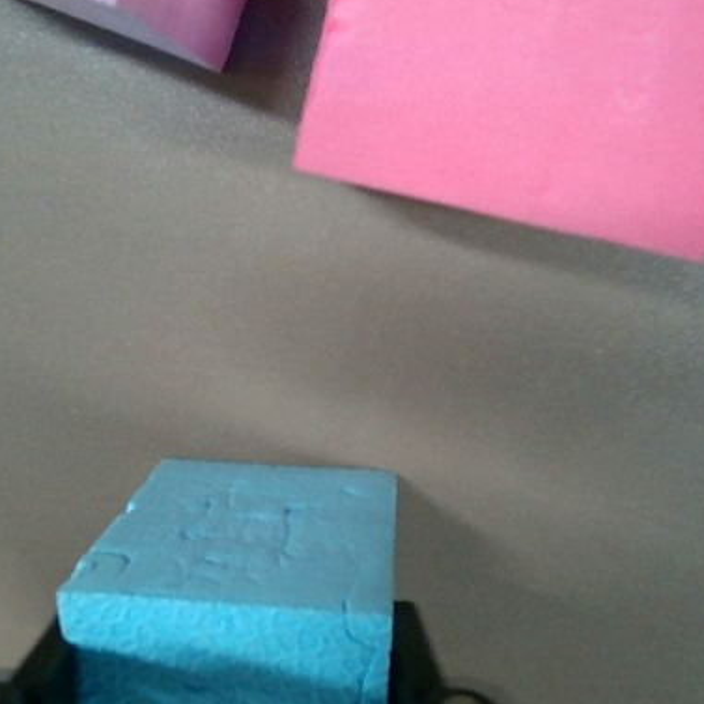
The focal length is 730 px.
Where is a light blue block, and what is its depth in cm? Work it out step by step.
Pixel: (228, 609)
Edges: (70, 642), (389, 642)
Span in the image = 389 - 70 = 319 px
True span ≈ 5.6 cm
Depth = focal length · true span / span in the image = 730 · 5.6 / 319 = 12.8 cm
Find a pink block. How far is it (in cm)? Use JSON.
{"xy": [555, 77], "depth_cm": 9.6}
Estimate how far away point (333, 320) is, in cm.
16.9
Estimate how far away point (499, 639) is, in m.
0.19
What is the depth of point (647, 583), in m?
0.17
